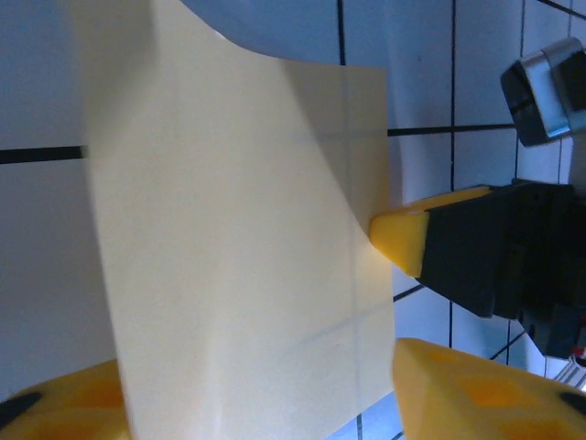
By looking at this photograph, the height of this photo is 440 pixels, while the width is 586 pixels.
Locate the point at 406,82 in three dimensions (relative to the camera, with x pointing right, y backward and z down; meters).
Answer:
(0.066, -0.206, -0.080)

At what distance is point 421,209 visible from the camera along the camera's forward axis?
177 mm

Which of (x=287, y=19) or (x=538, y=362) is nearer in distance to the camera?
(x=287, y=19)

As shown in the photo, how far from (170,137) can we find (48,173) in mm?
41

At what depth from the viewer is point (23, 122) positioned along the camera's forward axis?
10.6cm

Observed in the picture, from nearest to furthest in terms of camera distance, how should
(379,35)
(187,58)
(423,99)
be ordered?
(187,58), (379,35), (423,99)

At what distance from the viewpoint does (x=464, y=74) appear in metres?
0.242

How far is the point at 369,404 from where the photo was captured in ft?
0.726

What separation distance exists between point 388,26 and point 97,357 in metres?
0.206

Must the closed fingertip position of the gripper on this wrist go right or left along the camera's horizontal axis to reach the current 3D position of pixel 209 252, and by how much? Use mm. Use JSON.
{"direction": "left", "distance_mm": 34}

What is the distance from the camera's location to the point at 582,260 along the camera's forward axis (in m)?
0.136

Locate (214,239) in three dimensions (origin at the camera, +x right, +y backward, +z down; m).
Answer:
(-0.031, -0.147, 0.007)

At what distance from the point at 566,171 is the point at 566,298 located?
1.008ft

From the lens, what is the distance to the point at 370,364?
217mm

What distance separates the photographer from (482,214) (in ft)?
0.525

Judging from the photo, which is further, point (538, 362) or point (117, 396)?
point (538, 362)

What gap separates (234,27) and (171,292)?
0.106 metres

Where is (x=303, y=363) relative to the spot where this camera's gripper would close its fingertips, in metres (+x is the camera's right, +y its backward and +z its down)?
(0.005, -0.091, 0.038)

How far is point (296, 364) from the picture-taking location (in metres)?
0.182

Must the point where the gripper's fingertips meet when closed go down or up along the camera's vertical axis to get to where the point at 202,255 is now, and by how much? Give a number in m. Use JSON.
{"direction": "up", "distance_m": 0.021}

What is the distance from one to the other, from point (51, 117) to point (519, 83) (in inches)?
7.99

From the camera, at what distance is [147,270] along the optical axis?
0.428ft

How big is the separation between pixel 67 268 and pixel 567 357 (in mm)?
190

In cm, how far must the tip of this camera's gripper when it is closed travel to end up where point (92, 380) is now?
4.7

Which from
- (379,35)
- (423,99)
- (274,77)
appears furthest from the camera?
(423,99)

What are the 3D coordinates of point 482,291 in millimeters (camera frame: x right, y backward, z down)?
(88, -165, 32)

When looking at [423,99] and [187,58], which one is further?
[423,99]
